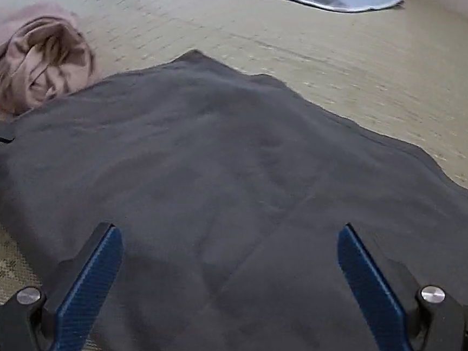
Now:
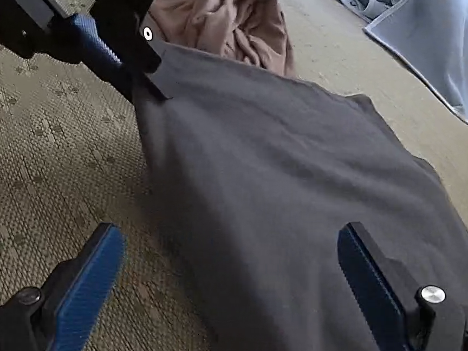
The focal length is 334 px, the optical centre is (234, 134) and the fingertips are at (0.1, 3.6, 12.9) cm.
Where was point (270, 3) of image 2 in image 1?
[65, 33]
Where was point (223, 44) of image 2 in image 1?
[29, 90]
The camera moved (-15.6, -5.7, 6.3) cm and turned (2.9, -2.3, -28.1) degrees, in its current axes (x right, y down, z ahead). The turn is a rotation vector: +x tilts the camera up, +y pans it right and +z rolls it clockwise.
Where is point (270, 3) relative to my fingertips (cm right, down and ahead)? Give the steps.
Match in image 1: (65, 33)
Lens distortion: too large to triangulate
Depth ≈ 33.1 cm
Right of the camera ≈ 3.8 cm
Down from the camera ≈ -13.9 cm
Offset = (right, down, depth) - fingertips = (3.8, -13.9, 33.1) - (0.1, 3.6, 12.9) = (3.7, -17.5, 20.2) cm
Between the fingers? no
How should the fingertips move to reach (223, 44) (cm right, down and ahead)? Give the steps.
Match in image 1: (29, 90)
Lens distortion: too large to triangulate
Depth ≈ 26.4 cm
Right of the camera ≈ -0.8 cm
Down from the camera ≈ -7.3 cm
Offset = (right, down, depth) - fingertips = (-0.8, -7.3, 26.4) - (0.1, 3.6, 12.9) = (-0.9, -10.9, 13.5) cm
Between the fingers? no
